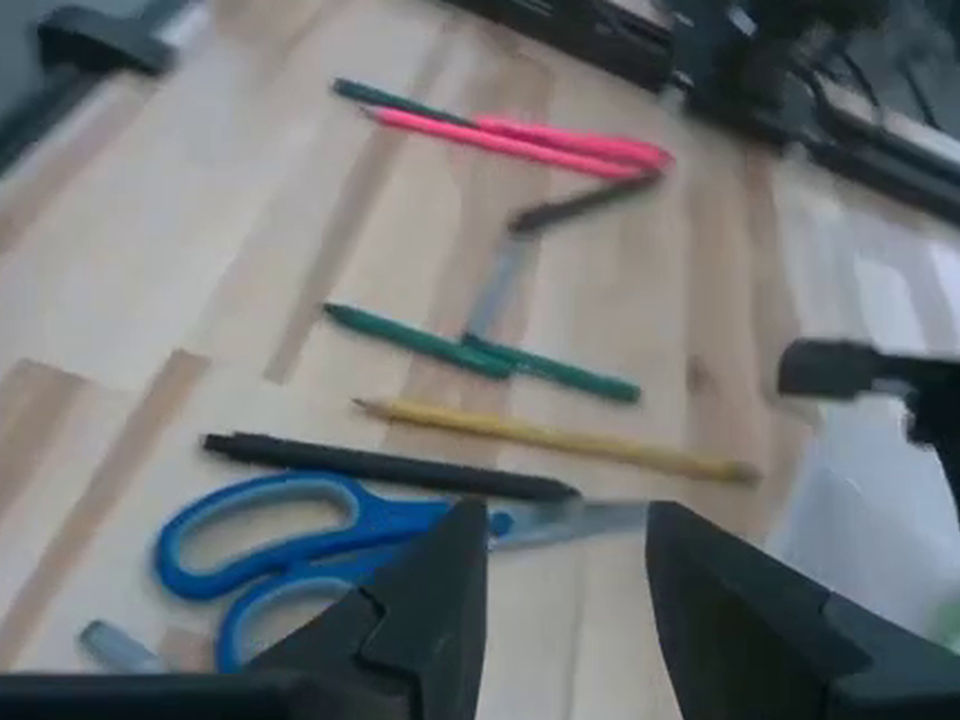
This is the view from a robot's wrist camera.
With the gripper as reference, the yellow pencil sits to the right.
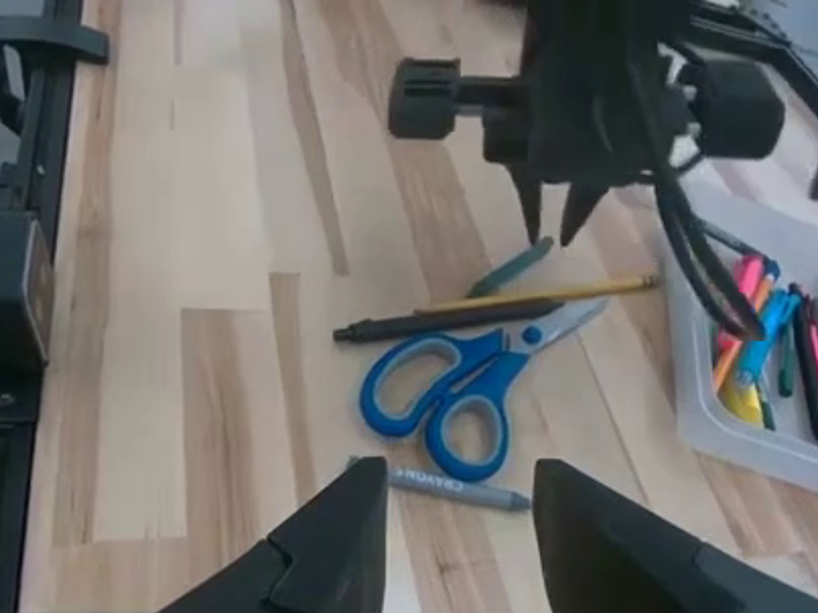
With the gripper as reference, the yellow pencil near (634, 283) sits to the right.
